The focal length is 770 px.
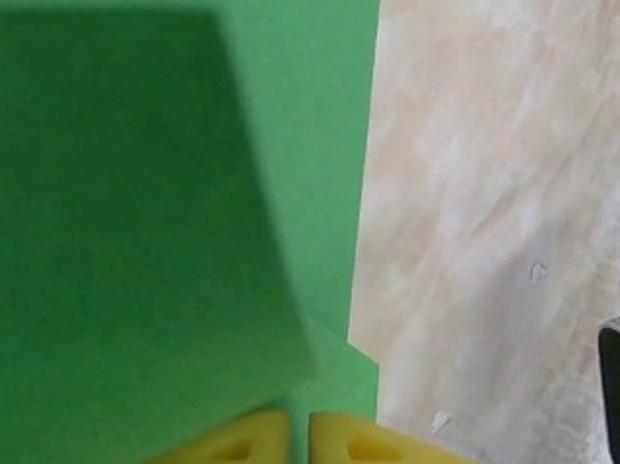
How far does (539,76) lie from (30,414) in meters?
0.121

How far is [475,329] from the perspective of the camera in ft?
0.548

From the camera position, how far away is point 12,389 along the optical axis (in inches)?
2.46

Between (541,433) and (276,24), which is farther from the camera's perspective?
(541,433)

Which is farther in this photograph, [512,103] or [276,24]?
[512,103]

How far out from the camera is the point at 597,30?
0.177 meters

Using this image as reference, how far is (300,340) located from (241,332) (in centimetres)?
1.2

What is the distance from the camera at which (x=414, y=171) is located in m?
0.117

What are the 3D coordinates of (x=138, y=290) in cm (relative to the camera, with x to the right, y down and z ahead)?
(-1.6, 0.5, 7.1)

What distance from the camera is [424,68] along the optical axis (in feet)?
0.358

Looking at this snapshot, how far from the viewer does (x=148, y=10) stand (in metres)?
0.061

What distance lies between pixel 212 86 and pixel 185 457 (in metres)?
0.038

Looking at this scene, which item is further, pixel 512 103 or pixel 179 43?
pixel 512 103

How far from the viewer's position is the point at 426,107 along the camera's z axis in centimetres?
11.4

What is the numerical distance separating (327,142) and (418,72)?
0.086ft

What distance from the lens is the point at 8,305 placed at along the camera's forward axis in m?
0.059

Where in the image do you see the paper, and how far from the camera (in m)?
(34, 222), 0.059 m

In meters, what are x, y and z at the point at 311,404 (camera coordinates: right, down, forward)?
(0.000, 0.023, 0.103)
